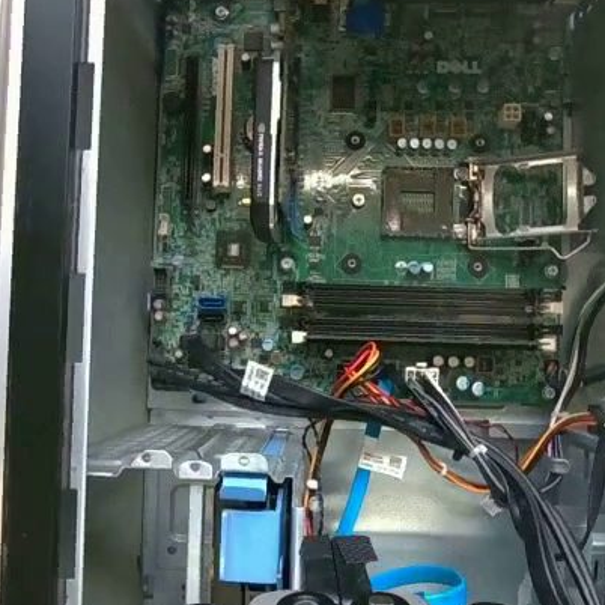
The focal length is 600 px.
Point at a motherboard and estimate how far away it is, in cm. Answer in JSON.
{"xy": [389, 191], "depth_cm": 36.0}
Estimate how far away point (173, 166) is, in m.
0.37
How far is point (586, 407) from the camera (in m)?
0.36
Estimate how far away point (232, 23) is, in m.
0.37
